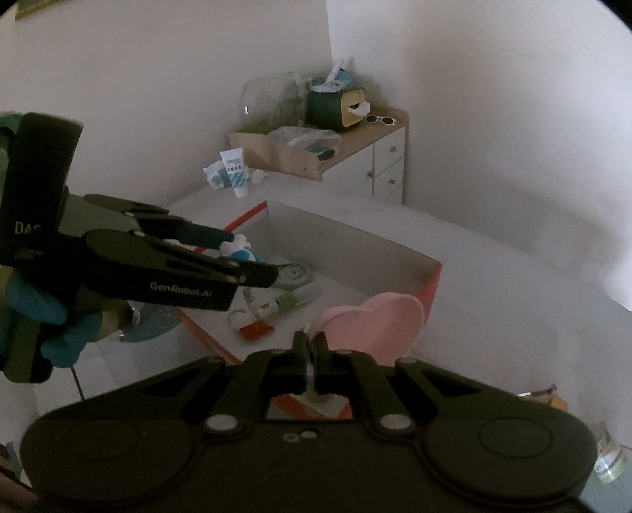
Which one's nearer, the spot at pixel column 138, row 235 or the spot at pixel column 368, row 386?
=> The spot at pixel column 368, row 386
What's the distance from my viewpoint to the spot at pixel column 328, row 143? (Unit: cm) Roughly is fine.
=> 75 cm
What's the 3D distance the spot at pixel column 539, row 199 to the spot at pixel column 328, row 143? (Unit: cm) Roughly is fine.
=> 82 cm
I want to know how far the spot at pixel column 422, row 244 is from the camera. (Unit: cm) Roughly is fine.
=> 50 cm
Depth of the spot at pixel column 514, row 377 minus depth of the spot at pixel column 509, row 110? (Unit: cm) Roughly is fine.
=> -44 cm
